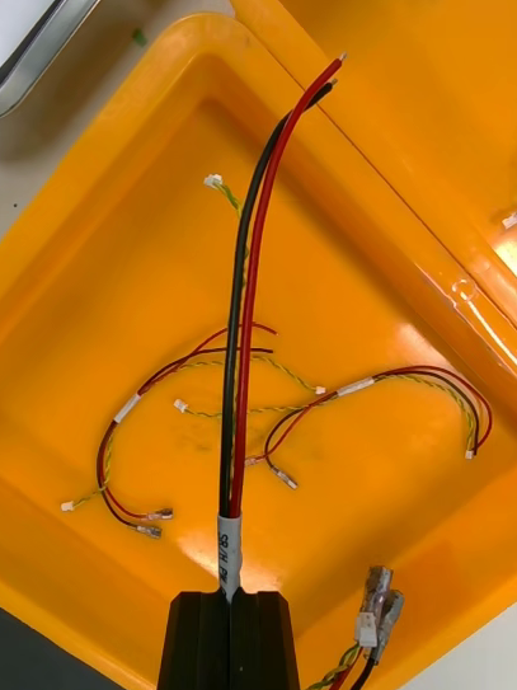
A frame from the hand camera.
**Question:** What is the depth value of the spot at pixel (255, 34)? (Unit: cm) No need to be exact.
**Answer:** 20 centimetres.

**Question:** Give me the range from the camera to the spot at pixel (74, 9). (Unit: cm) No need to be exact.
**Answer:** 23 centimetres.

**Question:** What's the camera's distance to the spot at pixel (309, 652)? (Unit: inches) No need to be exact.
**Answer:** 14 inches.

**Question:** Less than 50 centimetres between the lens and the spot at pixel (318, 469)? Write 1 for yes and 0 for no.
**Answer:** 1

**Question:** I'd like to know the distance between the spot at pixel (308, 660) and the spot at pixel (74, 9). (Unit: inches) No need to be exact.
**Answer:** 17 inches.

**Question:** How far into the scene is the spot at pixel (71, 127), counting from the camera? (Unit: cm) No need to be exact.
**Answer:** 27 centimetres.

